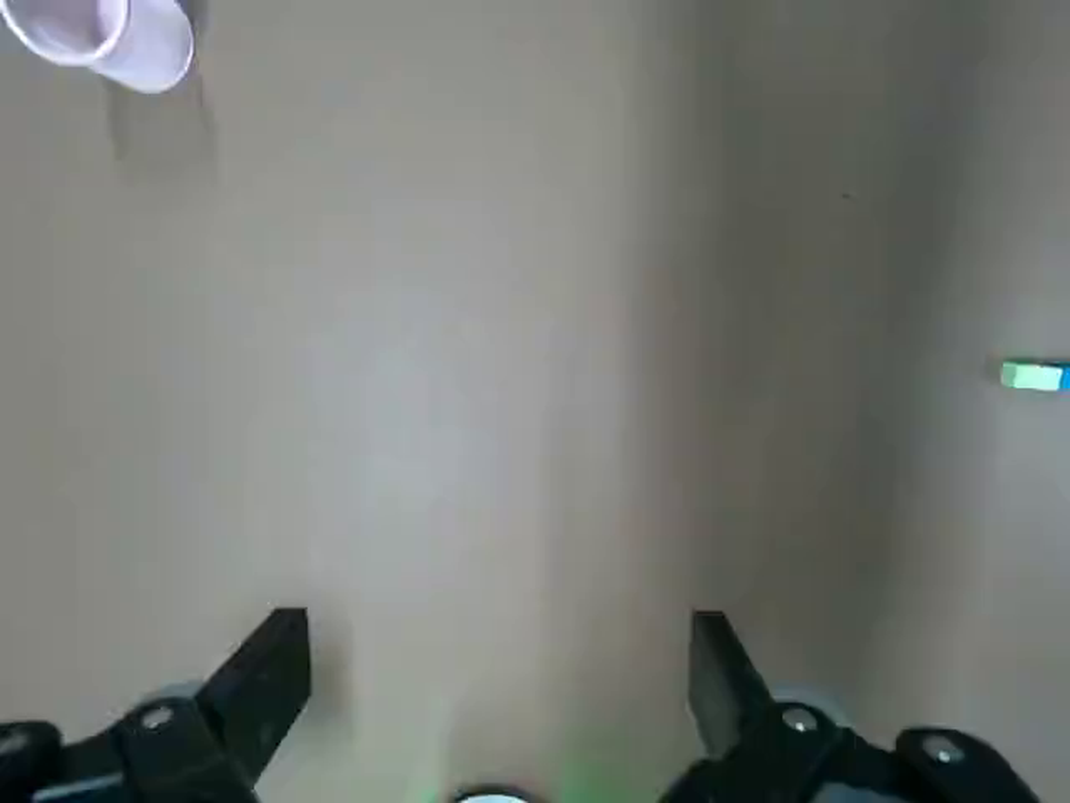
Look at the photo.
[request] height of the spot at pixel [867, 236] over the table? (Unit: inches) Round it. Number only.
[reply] 0
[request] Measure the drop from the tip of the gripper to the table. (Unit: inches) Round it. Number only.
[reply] 18
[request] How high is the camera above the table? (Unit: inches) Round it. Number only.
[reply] 23
